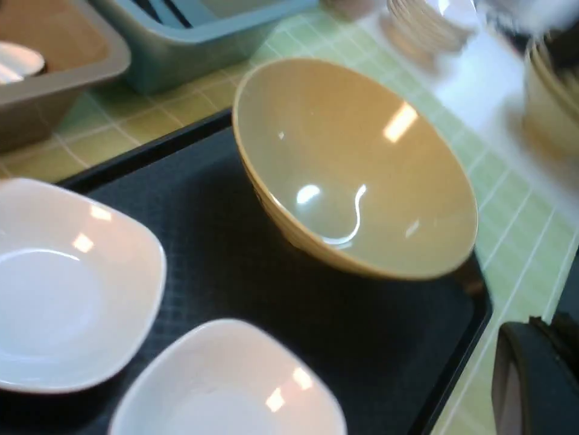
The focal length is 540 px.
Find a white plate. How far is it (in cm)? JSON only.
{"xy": [58, 264], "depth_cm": 33.4}
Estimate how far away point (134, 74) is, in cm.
45.4
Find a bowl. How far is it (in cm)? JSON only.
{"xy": [351, 161], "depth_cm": 51.2}
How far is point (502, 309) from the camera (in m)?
0.546
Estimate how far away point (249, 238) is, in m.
0.432
